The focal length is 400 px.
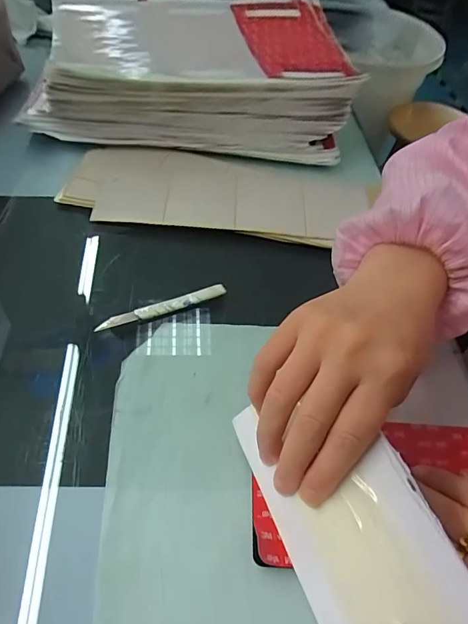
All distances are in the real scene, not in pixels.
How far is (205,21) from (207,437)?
0.530 meters

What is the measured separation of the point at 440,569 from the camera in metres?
0.160

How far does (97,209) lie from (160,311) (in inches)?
5.68

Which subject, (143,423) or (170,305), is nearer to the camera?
(143,423)

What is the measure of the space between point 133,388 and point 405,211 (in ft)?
0.671

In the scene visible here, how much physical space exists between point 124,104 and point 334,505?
0.422 metres

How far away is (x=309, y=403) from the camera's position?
198 mm

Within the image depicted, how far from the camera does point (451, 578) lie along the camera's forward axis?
6.18 inches

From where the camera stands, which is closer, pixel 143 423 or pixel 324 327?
pixel 324 327

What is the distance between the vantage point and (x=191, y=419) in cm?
26.9

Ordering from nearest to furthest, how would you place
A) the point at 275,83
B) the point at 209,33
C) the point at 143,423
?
the point at 143,423 < the point at 275,83 < the point at 209,33

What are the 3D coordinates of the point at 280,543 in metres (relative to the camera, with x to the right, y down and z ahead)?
(0.027, 0.135, 0.207)

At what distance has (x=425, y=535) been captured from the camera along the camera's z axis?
0.169 metres

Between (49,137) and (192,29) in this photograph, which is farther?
(192,29)

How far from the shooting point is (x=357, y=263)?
28.9 cm

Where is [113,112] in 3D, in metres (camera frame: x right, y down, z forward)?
(-0.124, -0.186, 0.460)

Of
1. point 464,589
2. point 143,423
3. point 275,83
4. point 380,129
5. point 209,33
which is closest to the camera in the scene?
point 464,589

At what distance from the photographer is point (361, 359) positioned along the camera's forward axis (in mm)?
198

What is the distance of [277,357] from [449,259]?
0.118 m

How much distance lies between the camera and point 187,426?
26.5cm

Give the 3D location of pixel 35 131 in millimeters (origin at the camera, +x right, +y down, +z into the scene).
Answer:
(-212, -175, 471)

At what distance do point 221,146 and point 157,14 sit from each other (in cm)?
20.1

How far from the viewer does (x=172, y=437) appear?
258 millimetres
